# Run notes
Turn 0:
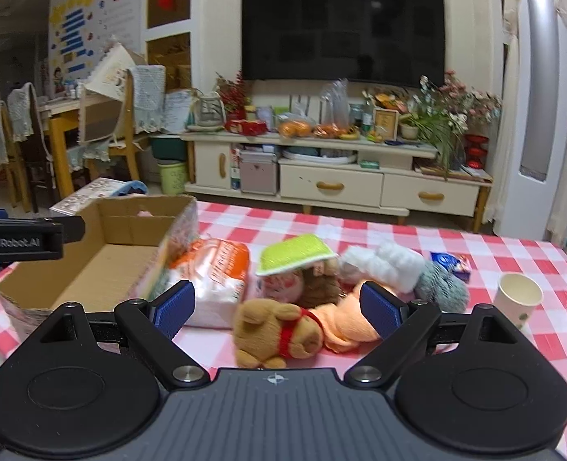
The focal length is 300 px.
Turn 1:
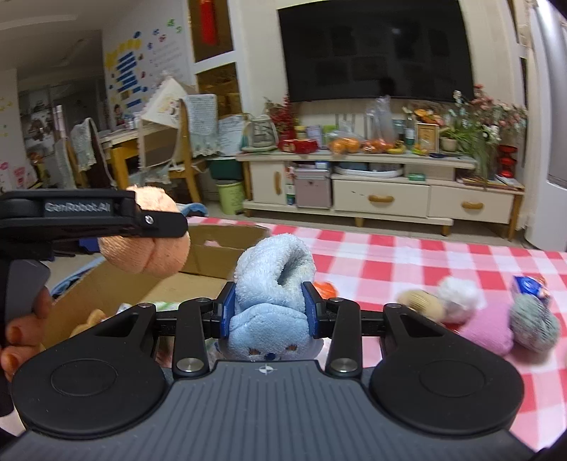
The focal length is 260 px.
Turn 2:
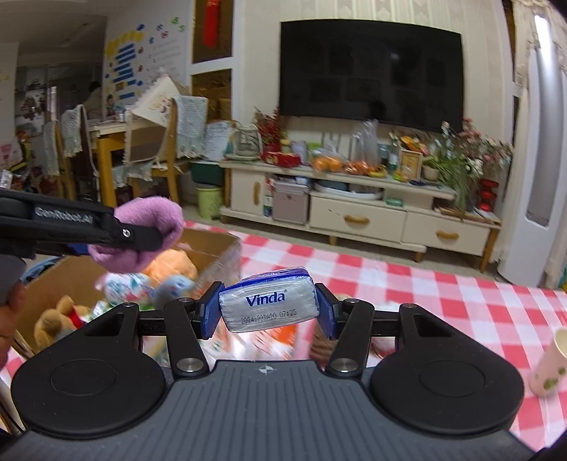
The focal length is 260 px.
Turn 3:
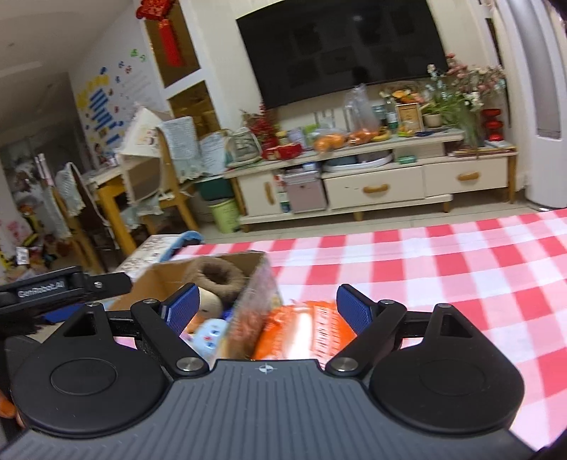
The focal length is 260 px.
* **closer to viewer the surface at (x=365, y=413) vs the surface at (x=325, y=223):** The surface at (x=365, y=413)
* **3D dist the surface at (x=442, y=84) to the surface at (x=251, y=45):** 105 cm
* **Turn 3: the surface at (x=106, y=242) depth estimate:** 154 cm
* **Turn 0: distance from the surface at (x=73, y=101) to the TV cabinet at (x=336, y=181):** 152 cm
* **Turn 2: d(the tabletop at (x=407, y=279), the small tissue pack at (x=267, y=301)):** 40 cm
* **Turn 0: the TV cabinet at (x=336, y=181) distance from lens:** 139 cm
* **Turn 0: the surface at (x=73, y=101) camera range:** 129 cm
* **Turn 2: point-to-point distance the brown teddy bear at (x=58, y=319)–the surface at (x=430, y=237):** 140 cm
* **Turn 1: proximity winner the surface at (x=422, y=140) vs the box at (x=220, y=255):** The box at (x=220, y=255)
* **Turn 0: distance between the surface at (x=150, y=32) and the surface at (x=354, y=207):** 178 cm
